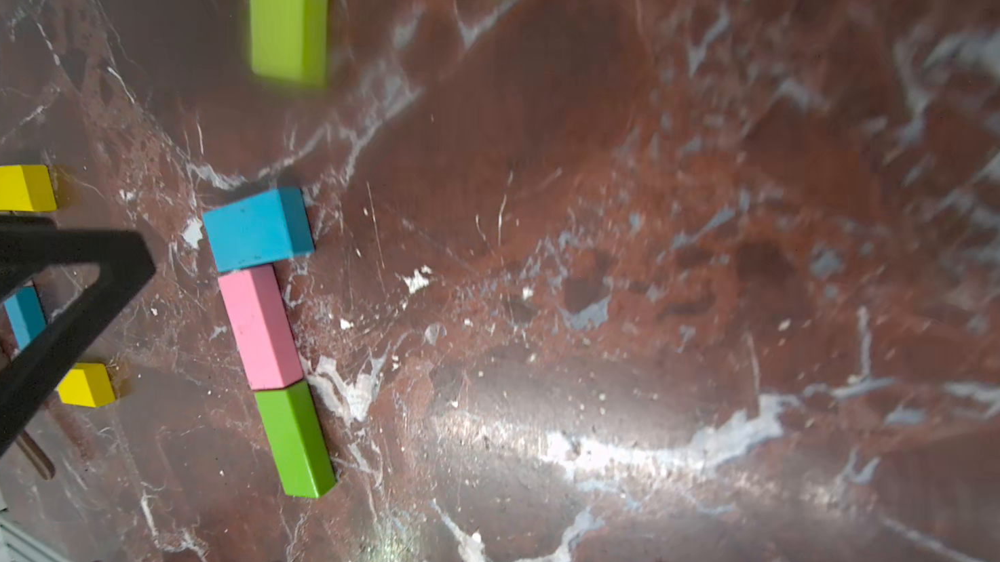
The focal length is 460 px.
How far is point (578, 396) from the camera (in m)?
0.181
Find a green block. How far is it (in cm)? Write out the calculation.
Location: (286, 408)
Edges: (281, 389), (312, 497)
Span in the image = sqrt((312 - 281)^2 + (497 - 389)^2) = 112 px
Actual span: about 6.0 cm
Distance = focal length * actual span / span in the image = 460 * 6.0 / 112 = 24.6 cm
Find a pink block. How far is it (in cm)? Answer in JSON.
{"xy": [255, 306], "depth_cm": 23.7}
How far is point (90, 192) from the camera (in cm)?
31.4
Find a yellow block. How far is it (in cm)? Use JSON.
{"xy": [87, 385], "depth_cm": 35.8}
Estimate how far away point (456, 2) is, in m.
0.166
